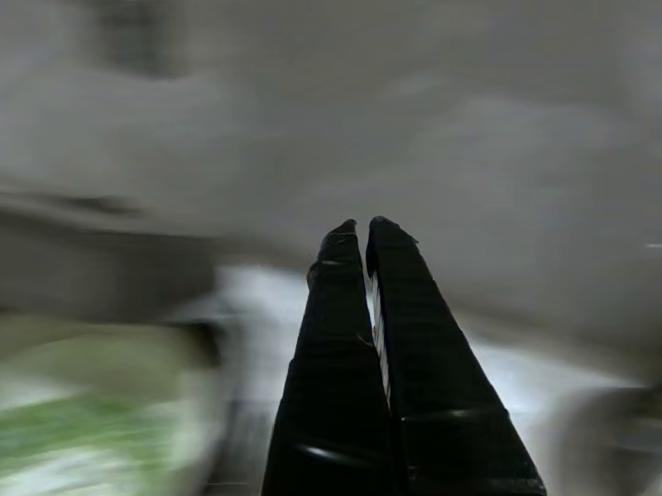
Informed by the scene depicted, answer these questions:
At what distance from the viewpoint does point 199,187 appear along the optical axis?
0.636 m

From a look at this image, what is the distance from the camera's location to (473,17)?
16.86 inches

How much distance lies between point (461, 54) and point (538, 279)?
0.270 meters

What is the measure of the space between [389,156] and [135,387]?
327 millimetres

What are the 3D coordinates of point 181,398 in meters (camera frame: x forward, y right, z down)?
(0.469, -0.133, 0.134)

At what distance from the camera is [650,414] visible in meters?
0.520

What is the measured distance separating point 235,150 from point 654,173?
408 mm

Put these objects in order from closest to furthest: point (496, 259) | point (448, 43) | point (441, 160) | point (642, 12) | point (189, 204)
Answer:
point (642, 12) < point (448, 43) < point (441, 160) < point (496, 259) < point (189, 204)

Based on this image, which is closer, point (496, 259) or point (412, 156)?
point (412, 156)

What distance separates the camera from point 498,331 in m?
0.634

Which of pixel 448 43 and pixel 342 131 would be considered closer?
pixel 448 43

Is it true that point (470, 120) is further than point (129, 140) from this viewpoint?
No

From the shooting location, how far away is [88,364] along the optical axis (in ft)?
1.607

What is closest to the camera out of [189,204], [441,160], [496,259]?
[441,160]

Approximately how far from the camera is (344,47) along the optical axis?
47.4 cm

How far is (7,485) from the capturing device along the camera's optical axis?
0.424 metres

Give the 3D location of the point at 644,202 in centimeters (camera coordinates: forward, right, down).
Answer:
(49.1, 28.8, -4.1)

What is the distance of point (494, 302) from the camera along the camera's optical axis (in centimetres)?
63.3

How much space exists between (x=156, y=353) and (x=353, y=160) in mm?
269

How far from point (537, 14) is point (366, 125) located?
0.572 feet

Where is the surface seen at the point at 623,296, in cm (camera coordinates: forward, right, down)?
(57.0, 31.4, 5.3)

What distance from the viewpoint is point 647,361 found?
622mm

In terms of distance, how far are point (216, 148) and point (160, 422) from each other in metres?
0.293
